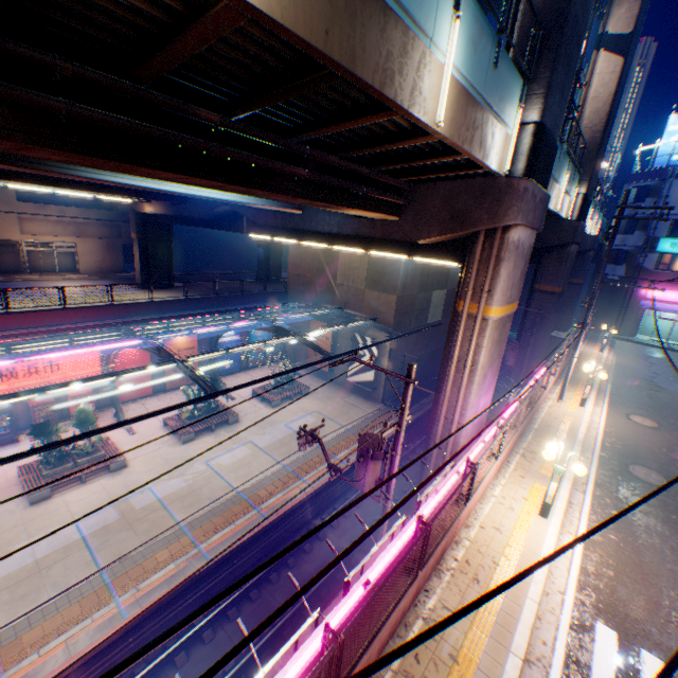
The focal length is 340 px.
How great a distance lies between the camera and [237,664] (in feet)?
37.0

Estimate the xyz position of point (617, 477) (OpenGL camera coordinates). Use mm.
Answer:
(9921, -4932, -12094)

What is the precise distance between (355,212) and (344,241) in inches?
174

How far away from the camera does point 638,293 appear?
3356cm

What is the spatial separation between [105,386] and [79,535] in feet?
36.7

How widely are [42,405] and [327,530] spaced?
58.6ft

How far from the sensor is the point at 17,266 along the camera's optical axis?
34.7m

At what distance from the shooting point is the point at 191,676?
1116cm

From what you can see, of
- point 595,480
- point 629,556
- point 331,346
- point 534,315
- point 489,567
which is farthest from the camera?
point 331,346

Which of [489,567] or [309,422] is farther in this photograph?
[309,422]

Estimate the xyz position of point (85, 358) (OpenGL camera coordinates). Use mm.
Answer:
(-15916, -1229, -21266)

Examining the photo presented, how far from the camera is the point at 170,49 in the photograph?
4645 millimetres

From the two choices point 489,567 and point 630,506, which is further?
point 489,567

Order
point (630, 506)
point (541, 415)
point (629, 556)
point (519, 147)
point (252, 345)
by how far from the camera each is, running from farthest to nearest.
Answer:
1. point (252, 345)
2. point (541, 415)
3. point (519, 147)
4. point (629, 556)
5. point (630, 506)

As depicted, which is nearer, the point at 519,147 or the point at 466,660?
the point at 466,660

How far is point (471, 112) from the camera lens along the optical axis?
8203 mm

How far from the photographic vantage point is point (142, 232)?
30.5 m

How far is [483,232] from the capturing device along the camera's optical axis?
38.2ft

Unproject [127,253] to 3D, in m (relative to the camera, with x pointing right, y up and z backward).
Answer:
(-29.11, 11.74, -46.69)

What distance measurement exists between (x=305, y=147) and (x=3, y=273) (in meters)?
39.7

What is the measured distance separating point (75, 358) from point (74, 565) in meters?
12.5

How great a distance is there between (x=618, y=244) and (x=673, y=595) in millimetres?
37729

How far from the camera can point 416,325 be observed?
29.6 m
